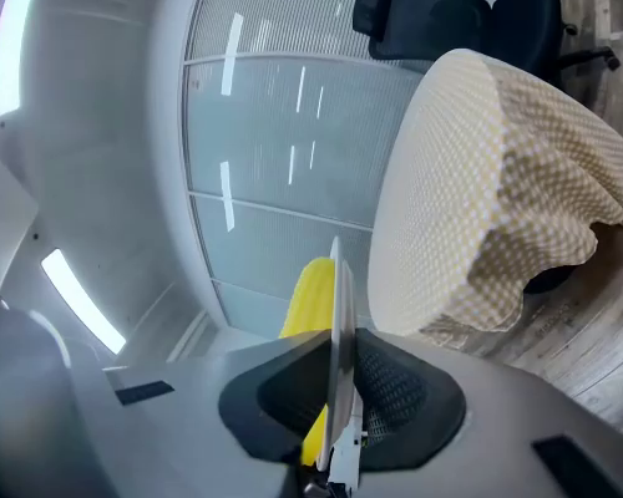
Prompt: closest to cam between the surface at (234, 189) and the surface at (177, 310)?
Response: The surface at (234, 189) is in front.

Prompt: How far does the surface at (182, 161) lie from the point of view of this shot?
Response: 4.7 ft from the camera.

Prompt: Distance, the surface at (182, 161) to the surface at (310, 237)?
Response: Close to 4.3 ft.

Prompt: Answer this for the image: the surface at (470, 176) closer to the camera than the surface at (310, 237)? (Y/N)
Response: Y

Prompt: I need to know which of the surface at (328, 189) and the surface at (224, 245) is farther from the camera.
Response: The surface at (224, 245) is more distant.

